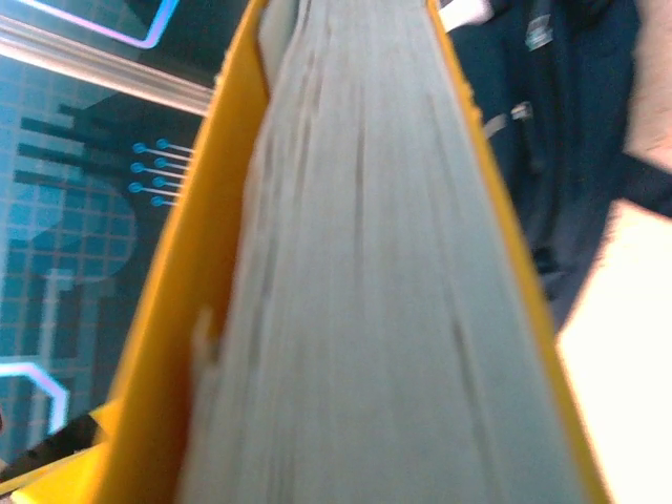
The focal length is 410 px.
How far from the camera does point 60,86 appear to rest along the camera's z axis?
0.671 meters

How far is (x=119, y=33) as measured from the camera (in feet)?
2.109

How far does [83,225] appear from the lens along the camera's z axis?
26.65 inches

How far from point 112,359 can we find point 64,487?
57.9 centimetres

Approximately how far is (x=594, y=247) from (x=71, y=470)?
0.280 m

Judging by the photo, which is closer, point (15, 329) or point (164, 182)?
point (15, 329)

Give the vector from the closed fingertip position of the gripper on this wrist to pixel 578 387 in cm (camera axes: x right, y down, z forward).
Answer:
(14.0, 4.3, 14.6)

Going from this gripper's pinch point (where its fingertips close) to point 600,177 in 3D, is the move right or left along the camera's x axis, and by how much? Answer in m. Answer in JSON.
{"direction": "right", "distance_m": 0.136}

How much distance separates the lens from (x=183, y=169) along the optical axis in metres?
0.783

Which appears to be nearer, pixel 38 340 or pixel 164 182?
pixel 38 340

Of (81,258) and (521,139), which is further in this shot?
(81,258)

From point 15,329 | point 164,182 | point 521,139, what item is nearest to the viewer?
point 521,139

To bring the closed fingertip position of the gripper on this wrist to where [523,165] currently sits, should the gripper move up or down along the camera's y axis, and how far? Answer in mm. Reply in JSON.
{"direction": "up", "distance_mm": 86}

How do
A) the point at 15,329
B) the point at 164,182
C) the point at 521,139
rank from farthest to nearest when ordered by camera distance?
1. the point at 164,182
2. the point at 15,329
3. the point at 521,139

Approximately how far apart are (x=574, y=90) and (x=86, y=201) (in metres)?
0.718

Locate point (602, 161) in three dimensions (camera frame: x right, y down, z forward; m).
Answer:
(0.139, -0.050, 0.213)

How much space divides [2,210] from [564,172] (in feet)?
2.441

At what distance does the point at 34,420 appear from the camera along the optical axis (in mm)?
614

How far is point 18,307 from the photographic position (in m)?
0.616

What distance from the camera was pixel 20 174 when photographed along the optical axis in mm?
632

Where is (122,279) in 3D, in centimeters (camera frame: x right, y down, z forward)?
(-37.1, 4.1, 70.5)

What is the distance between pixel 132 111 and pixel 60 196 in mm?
198

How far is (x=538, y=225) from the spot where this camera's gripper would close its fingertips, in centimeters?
18.0

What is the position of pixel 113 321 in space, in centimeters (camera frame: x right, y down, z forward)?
(-37.8, 11.1, 69.0)

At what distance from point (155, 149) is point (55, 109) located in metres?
0.161

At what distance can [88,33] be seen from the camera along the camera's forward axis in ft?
2.108

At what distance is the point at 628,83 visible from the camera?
22.0 cm
